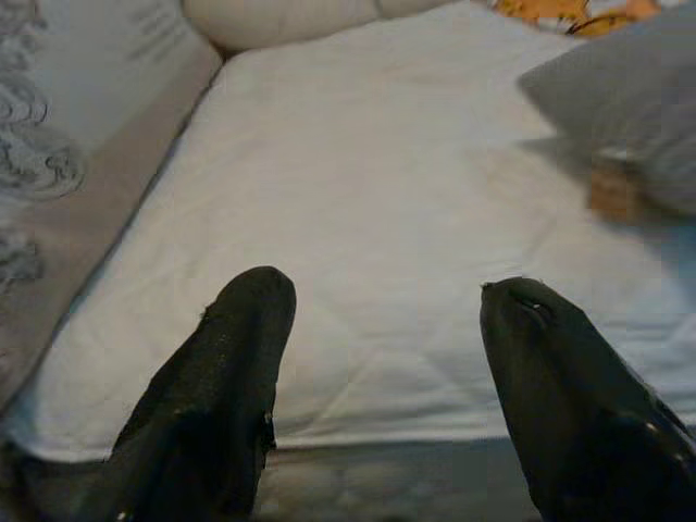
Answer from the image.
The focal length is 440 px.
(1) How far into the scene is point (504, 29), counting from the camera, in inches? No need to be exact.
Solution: 36in
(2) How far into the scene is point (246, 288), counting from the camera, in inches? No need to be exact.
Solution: 3in
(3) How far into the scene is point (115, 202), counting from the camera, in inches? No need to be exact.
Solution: 22in
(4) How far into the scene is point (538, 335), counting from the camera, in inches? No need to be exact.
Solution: 3in
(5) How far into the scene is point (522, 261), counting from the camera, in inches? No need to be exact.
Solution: 16in
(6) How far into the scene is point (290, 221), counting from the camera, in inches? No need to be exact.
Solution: 20in
